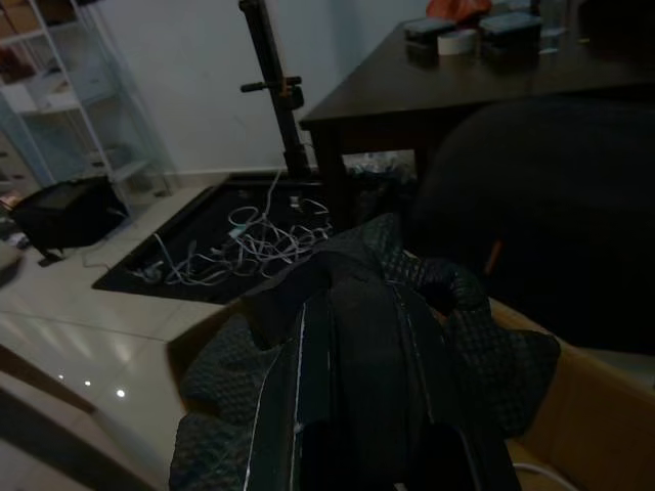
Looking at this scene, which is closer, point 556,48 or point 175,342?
point 175,342

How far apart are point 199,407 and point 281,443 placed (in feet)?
0.21

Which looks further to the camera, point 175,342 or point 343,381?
point 175,342

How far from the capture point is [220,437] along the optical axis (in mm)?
105

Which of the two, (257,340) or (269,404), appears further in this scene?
(257,340)

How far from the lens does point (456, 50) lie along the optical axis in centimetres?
87.4

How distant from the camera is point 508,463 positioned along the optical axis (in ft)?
0.21

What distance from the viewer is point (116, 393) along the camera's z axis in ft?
3.68

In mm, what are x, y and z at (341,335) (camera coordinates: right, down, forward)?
(2, 19, 86)

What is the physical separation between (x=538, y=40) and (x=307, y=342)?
94.7cm

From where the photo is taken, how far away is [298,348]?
0.256 feet

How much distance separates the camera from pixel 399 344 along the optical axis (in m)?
0.08

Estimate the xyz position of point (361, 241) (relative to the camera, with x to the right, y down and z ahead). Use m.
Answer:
(0.011, 0.000, 0.137)

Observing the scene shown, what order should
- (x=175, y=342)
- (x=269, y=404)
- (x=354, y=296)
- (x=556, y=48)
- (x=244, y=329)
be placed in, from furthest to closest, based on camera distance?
1. (x=556, y=48)
2. (x=175, y=342)
3. (x=244, y=329)
4. (x=354, y=296)
5. (x=269, y=404)

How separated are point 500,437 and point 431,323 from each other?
0.02 m

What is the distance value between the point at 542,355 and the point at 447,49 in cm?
91.7

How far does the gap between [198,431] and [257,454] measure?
2.03 inches

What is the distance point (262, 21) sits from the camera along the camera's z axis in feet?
4.44

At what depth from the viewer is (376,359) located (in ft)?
0.26

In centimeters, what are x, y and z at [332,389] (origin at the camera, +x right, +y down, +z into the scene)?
(0.0, 2.5, 7.0)

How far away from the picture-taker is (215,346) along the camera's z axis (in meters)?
0.14

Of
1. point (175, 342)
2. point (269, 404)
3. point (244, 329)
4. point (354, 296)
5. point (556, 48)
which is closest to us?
point (269, 404)

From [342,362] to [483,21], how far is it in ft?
3.22
